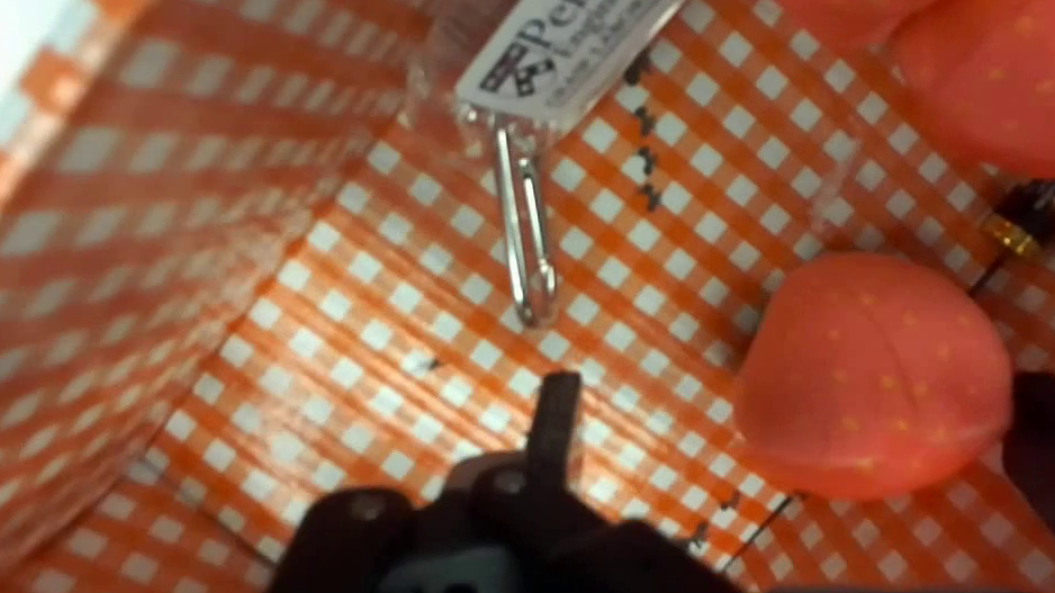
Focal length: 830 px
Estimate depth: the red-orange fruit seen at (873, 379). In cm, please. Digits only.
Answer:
14.6
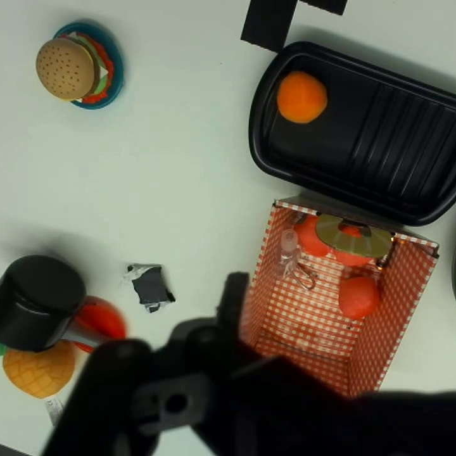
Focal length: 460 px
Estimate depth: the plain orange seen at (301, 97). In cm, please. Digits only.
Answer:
50.0
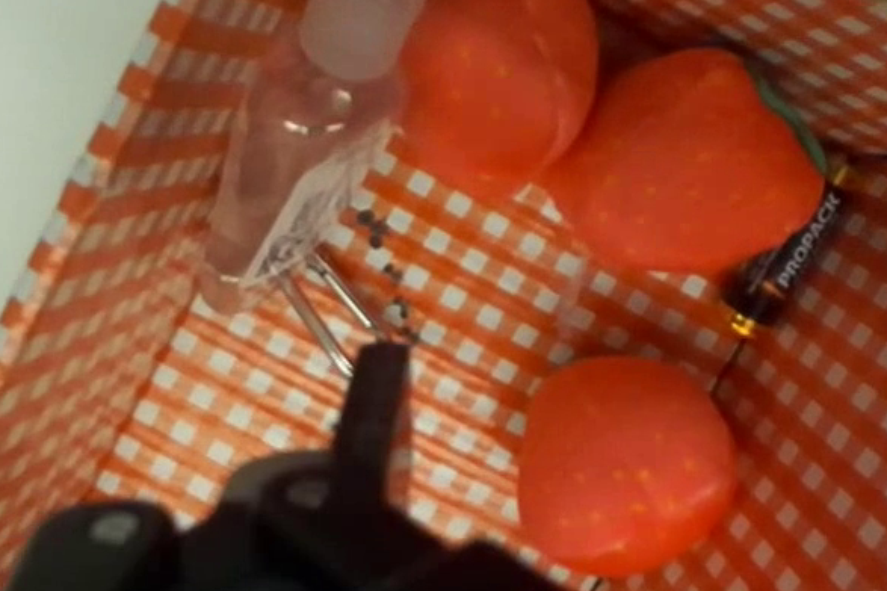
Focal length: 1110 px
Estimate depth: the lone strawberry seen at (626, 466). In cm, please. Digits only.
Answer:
24.0
